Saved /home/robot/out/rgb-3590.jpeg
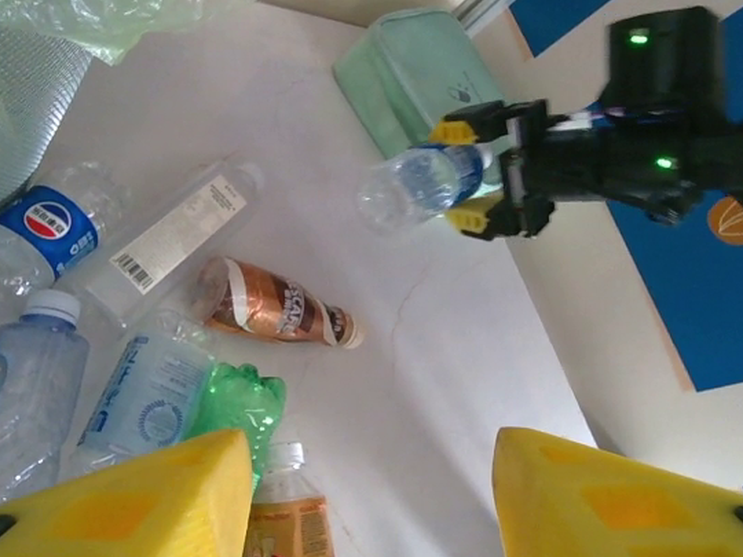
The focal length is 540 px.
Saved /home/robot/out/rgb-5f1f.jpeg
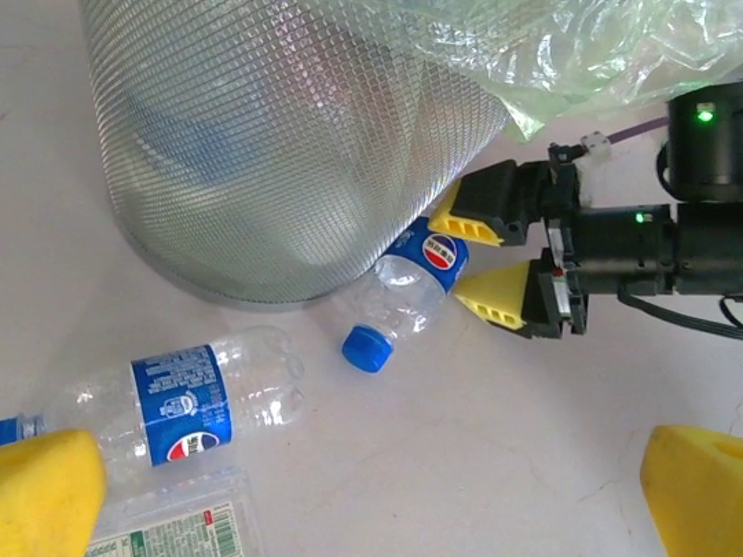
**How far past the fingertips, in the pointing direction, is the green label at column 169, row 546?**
0.086 m.

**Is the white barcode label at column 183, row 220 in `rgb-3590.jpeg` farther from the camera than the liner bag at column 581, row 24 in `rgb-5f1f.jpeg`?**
Yes.

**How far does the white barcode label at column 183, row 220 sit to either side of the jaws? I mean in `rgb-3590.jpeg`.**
0.139 m left.

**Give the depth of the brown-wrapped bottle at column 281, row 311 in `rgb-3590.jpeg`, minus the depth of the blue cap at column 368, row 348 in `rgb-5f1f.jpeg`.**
0.078 m.

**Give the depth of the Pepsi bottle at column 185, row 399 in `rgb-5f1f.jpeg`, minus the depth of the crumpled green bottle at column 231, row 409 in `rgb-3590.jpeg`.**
-0.109 m.

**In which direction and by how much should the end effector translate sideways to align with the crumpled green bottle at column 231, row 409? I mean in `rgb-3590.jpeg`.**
0.095 m left.

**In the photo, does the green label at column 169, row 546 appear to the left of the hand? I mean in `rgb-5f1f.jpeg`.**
Yes.

